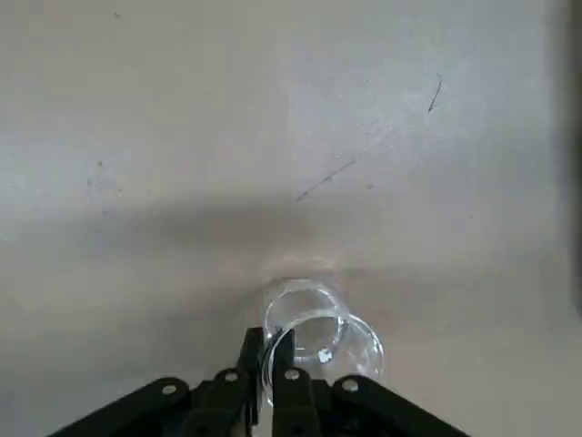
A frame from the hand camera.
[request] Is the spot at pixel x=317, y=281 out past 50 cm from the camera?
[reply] No.
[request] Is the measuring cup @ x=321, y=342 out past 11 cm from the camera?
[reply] Yes.
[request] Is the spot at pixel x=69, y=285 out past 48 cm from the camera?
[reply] No.
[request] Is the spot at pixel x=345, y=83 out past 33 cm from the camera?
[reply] No.
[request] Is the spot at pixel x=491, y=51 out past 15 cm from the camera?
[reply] Yes.
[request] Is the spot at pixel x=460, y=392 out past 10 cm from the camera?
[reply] Yes.
